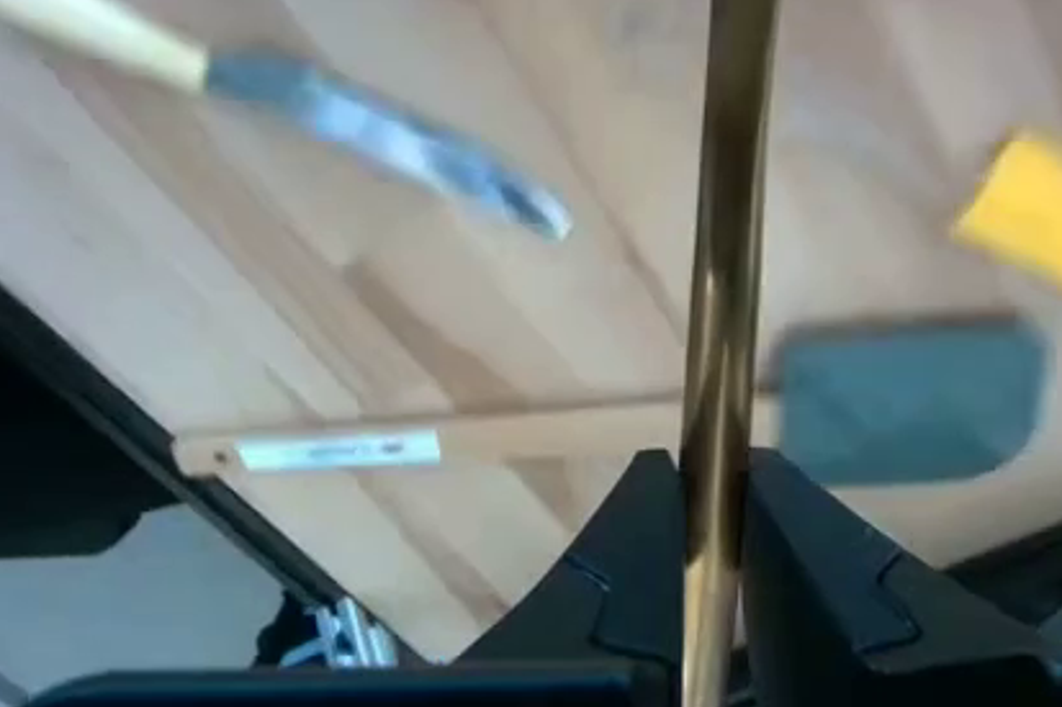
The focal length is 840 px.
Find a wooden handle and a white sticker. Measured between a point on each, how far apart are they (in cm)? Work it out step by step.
Wooden handle: at (42, 1), depth ≈ 21.5 cm
White sticker: at (402, 448), depth ≈ 29.8 cm
Offset across the image ≈ 14.3 cm
Depth offset = 29.8 - 21.5 = 8.3 cm
Straight-line distance = √(offset across the image² + depth offset²) = √(14.3² + 8.3²) = 16.5 cm
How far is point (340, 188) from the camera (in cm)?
24.9
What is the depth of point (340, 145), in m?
0.241
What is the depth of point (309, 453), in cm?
30.0
